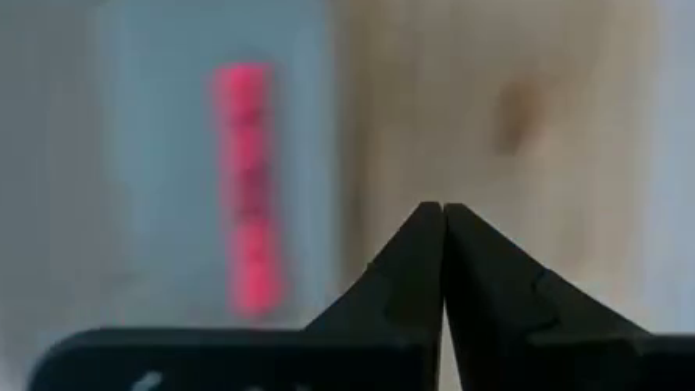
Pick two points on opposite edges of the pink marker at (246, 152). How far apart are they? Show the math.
Physical span ≈ 12.5 cm
Edges: (240, 62), (258, 317)
Span in pixels = √((258 − 240)² + (317 − 62)²) = 256 px
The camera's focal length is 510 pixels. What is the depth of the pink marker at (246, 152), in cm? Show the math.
Depth = focal length × physical span ÷ span in pixels = 510 × 12.5 ÷ 256 = 24.9 cm
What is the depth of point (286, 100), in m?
0.250
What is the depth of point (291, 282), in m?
0.260
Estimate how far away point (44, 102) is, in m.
0.269
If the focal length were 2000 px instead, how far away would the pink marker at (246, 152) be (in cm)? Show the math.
Depth = focal length × physical span ÷ span in pixels = 2000 × 12.5 ÷ 256 = 97.7 cm
